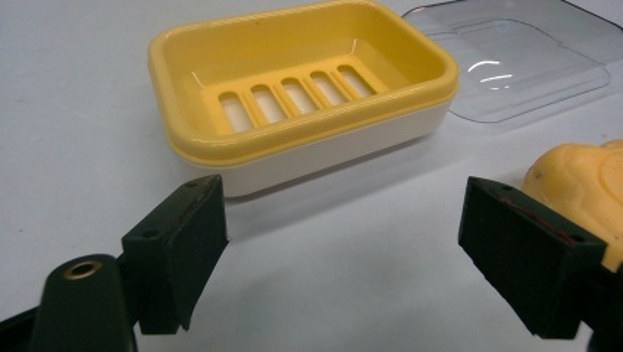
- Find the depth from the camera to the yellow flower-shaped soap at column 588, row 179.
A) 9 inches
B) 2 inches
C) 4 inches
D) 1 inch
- C) 4 inches
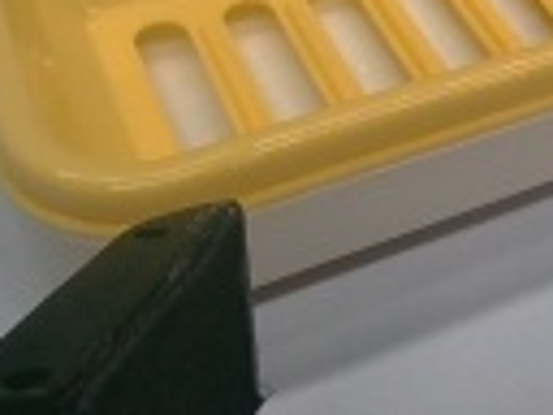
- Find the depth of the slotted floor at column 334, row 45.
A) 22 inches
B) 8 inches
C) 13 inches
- B) 8 inches
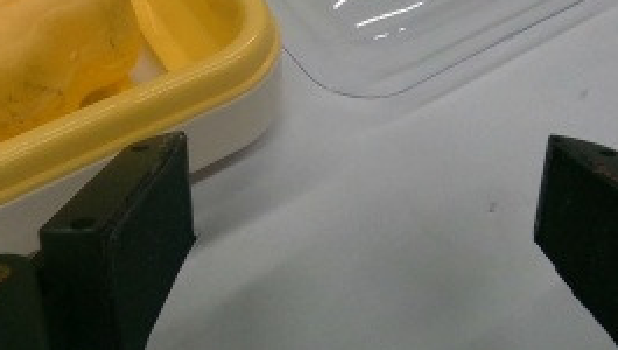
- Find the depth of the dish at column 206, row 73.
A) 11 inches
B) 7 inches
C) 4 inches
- C) 4 inches
